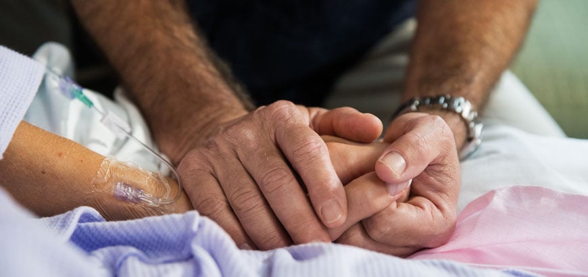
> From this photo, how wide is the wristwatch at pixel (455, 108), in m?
0.055 m.
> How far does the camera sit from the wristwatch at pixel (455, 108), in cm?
59.3 cm.
